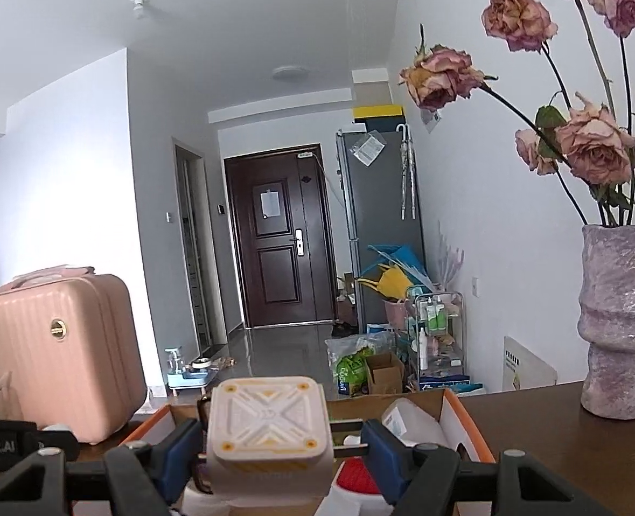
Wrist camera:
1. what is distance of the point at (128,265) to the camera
264.9 centimeters
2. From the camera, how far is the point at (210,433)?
11.2 centimeters
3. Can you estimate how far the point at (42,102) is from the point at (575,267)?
369.3 centimeters
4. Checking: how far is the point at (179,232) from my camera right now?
340.9 centimeters
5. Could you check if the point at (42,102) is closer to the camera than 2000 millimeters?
no
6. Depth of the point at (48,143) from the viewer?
264.9 centimeters
